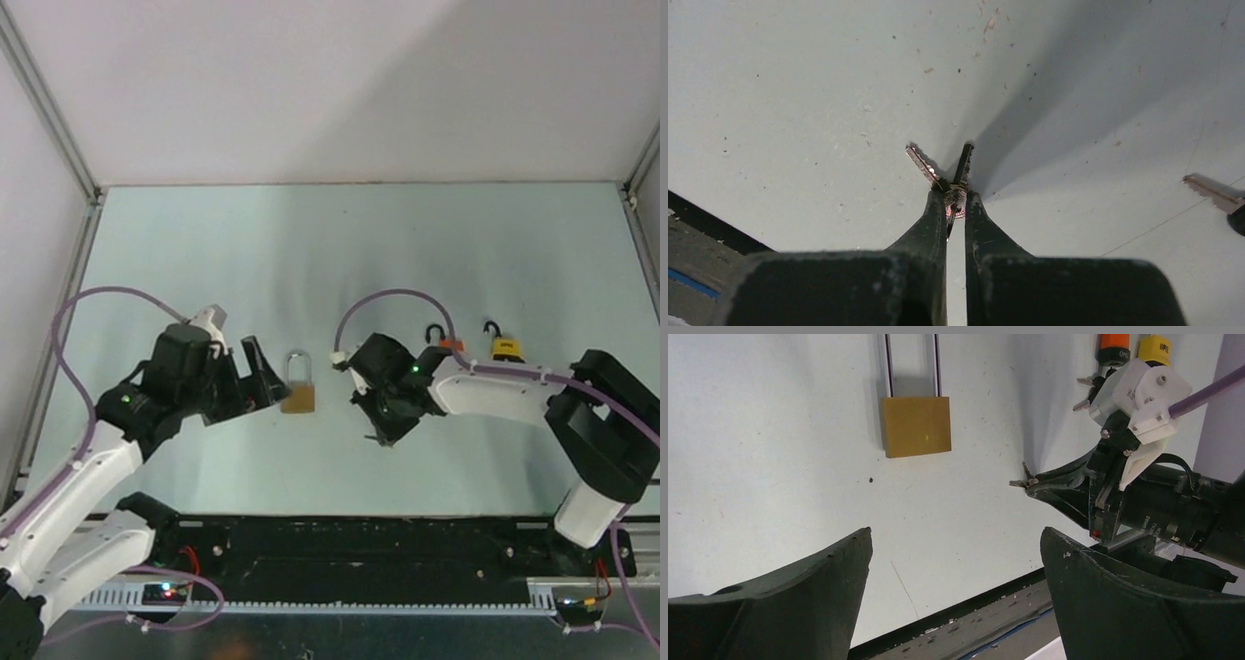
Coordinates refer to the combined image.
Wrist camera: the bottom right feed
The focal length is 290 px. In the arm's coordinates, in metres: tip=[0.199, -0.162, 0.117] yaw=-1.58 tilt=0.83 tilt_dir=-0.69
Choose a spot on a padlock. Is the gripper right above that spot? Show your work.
Padlock: pixel (916, 426)
Where the gripper would land: (879, 492)
Offset right in the image ≈ 0.028 m
Offset up in the image ≈ 0.052 m
Image right, in the arm's axes = (cos(yaw), sin(yaw)) = (cos(-1.58), sin(-1.58)) = (-0.009, -1.000)
Image up, in the arm's axes = (-sin(yaw), cos(yaw)) = (1.000, -0.009)
Move = offset right × image right + offset up × image up = 0.028 × (-0.009, -1.000) + 0.052 × (1.000, -0.009) = (0.052, -0.028) m
Target = tip + move = (0.199, -0.162) + (0.052, -0.028) = (0.251, -0.190) m
Length of the move = √(0.052² + (-0.028)²) = 0.059 m
Lined up (within 0.02 m)? 0.059 ≥ 0.02, so no
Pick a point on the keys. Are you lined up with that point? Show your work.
Keys: pixel (1034, 480)
Where the gripper would land: (879, 492)
Offset right in the image ≈ 0.171 m
Offset up in the image ≈ -0.010 m (measured in the arm's xy plane; from this camera angle, the point appears above the landing spot)
Image right, in the arm's axes = (cos(yaw), sin(yaw)) = (cos(-1.58), sin(-1.58)) = (-0.009, -1.000)
Image up, in the arm's axes = (-sin(yaw), cos(yaw)) = (1.000, -0.009)
Move = offset right × image right + offset up × image up = 0.171 × (-0.009, -1.000) + (-0.010) × (1.000, -0.009) = (-0.012, -0.171) m
Target = tip + move = (0.199, -0.162) + (-0.012, -0.171) = (0.187, -0.333) m
Length of the move = √((-0.012)² + (-0.171)²) = 0.171 m
Lined up (within 0.02 m)? 0.171 ≥ 0.02, so no
